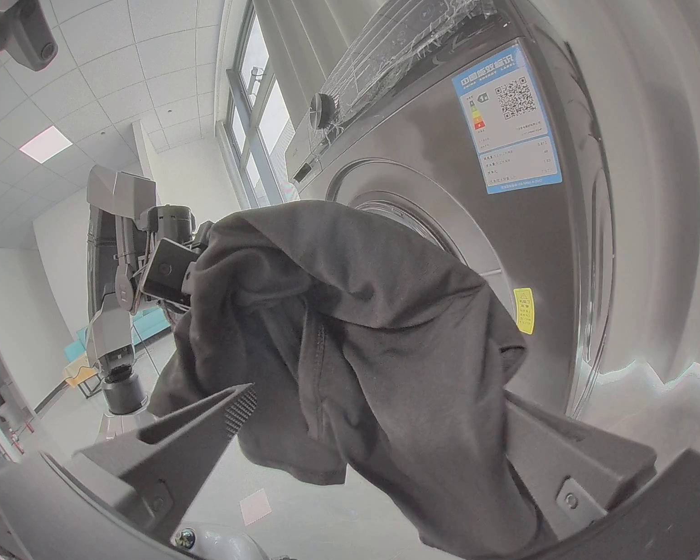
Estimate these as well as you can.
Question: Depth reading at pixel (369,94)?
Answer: Around 228 millimetres

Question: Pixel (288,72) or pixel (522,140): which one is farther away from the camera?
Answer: Pixel (288,72)

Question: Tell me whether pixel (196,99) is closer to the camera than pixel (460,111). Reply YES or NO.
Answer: NO

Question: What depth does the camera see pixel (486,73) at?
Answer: Around 126 millimetres

